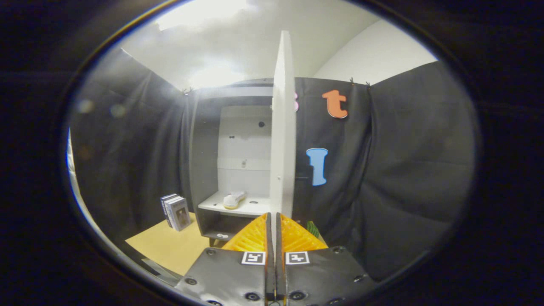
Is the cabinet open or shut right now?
The cabinet is open, with its inside in view.

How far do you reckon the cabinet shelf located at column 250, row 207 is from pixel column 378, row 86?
1.229 metres.

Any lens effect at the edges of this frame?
Yes, it's a fisheye view with a round image and black surround at the edges.

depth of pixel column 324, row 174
0.930 metres.

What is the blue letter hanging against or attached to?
It's on the black curtain, to the right of the white door panel.

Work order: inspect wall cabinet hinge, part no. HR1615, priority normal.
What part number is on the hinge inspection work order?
HR1615

